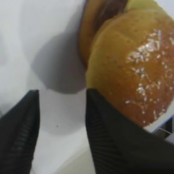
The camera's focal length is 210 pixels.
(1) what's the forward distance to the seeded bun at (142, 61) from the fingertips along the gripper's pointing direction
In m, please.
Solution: 0.015 m.
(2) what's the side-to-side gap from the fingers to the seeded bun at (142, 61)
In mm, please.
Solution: Right: 48 mm.
